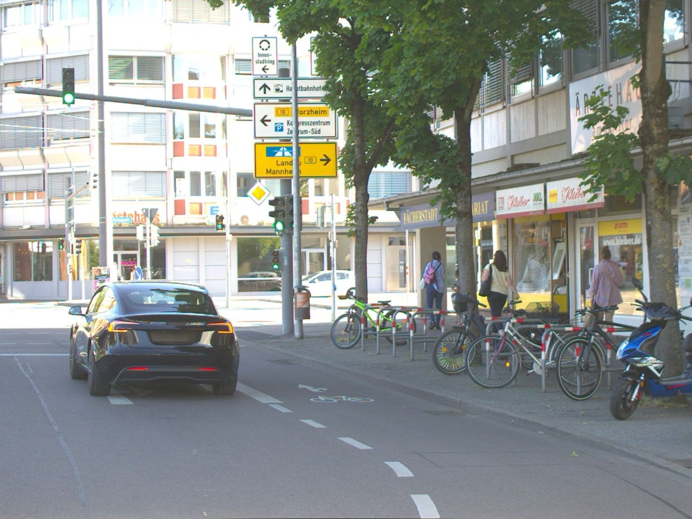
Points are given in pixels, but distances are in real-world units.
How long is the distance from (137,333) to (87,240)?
56.4 meters

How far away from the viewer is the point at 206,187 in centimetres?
7804

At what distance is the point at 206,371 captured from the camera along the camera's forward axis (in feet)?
56.9

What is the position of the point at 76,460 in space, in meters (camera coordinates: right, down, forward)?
(-2.22, 1.64, 12.15)

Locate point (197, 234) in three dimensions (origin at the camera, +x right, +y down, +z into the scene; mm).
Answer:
(-7775, -1296, 77529)

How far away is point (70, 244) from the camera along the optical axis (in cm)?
7783

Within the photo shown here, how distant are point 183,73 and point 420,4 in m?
63.3

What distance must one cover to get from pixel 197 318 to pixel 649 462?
6.79 meters

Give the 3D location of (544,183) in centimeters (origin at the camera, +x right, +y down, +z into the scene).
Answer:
(372, -142, 2779)

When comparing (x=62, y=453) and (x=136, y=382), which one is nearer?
(x=62, y=453)

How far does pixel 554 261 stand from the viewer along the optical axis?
3241cm

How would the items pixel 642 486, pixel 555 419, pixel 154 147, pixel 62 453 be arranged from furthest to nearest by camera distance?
pixel 154 147, pixel 555 419, pixel 62 453, pixel 642 486

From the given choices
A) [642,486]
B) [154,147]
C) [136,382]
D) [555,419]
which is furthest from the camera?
[154,147]

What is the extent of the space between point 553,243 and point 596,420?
17.8m

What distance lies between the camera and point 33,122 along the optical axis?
78298 mm

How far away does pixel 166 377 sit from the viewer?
17230 mm

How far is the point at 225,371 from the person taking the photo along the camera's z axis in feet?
57.3

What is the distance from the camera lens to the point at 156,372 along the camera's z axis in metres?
17.2

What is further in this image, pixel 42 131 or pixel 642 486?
pixel 42 131

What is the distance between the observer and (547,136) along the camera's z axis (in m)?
31.6

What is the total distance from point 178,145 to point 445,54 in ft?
196

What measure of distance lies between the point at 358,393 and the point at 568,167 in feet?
25.4

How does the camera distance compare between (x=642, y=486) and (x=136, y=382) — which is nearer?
(x=642, y=486)
